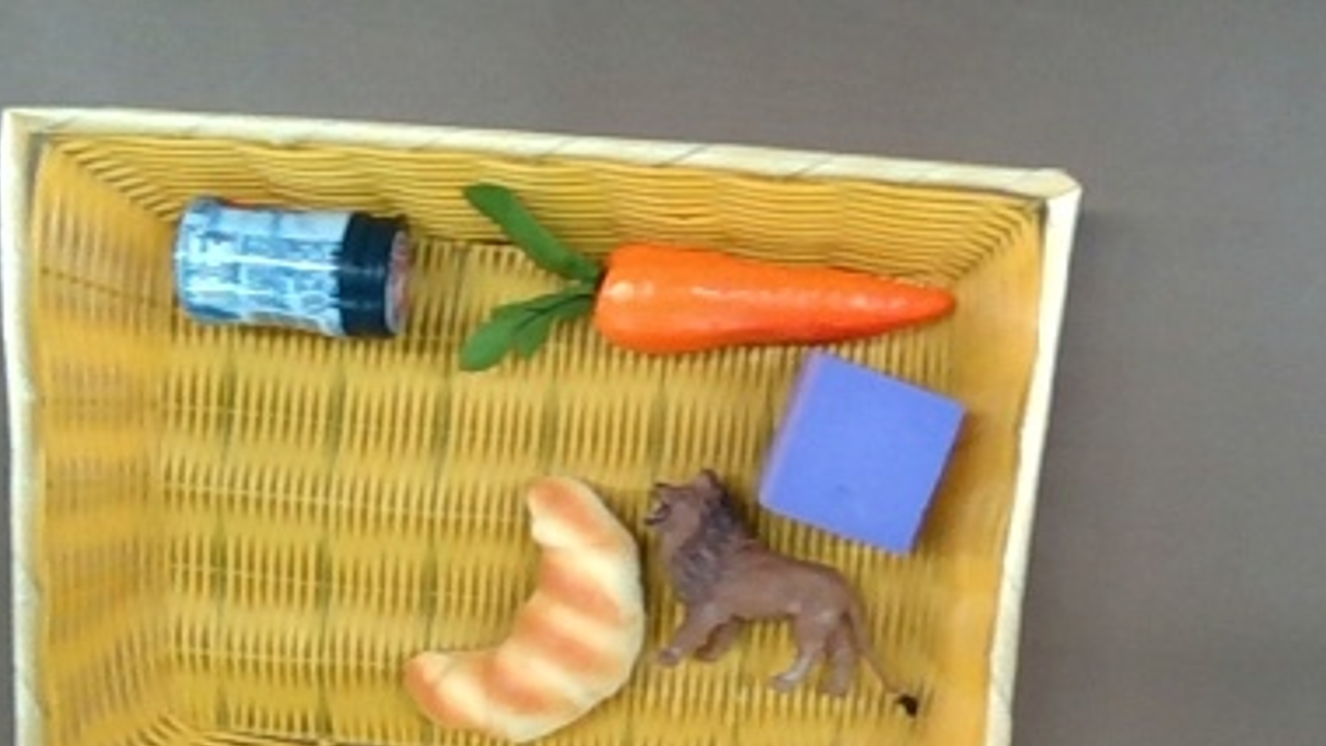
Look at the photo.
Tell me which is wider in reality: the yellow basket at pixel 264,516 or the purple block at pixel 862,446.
the yellow basket
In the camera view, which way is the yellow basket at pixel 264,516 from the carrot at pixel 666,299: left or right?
left
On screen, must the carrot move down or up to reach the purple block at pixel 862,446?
down
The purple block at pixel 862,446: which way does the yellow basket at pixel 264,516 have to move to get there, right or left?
right
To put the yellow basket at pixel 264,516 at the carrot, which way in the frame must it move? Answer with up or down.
up
